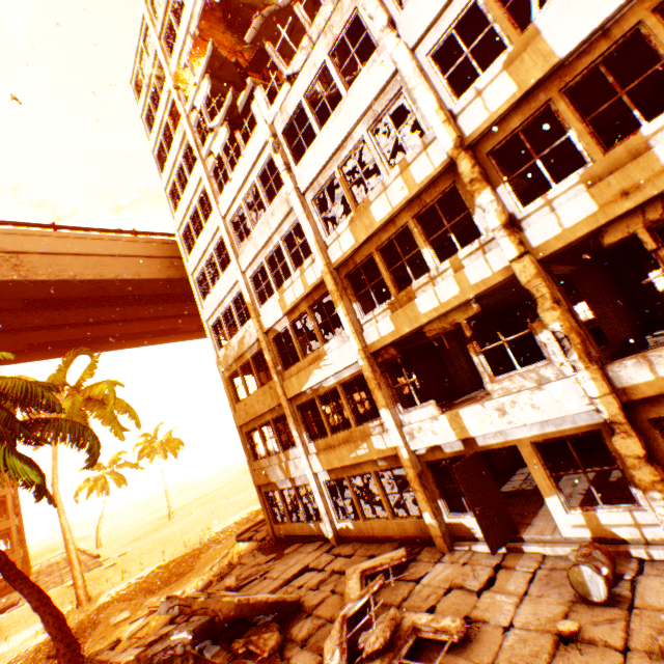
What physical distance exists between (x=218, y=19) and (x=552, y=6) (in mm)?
16881

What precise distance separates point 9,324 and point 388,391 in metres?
23.2

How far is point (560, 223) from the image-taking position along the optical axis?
631 centimetres

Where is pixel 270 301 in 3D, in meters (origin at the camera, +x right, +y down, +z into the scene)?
(-2.57, -1.28, 13.84)

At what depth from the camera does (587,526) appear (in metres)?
6.70

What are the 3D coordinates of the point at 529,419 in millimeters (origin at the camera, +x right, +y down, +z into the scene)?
(4239, 1880, 7121)

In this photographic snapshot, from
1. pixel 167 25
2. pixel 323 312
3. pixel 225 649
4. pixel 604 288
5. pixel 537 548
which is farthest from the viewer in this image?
pixel 167 25

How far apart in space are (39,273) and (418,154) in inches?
775

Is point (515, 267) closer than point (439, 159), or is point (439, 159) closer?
point (515, 267)

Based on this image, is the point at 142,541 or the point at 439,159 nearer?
the point at 439,159

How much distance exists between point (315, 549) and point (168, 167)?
21226mm

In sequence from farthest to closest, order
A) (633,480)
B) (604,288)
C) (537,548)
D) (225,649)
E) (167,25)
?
(167,25), (604,288), (225,649), (537,548), (633,480)

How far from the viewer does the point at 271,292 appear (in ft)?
61.4

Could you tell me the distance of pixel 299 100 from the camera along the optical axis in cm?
1117

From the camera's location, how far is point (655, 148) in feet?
17.4

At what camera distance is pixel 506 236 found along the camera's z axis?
6895 mm

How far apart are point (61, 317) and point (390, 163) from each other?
2201 centimetres

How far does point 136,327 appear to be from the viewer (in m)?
26.2

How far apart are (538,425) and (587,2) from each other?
7776 mm

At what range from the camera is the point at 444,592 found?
722cm

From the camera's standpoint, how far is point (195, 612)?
7.80m

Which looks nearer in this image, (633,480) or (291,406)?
(633,480)

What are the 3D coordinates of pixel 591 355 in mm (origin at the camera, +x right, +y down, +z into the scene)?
(4987, 448, 6371)
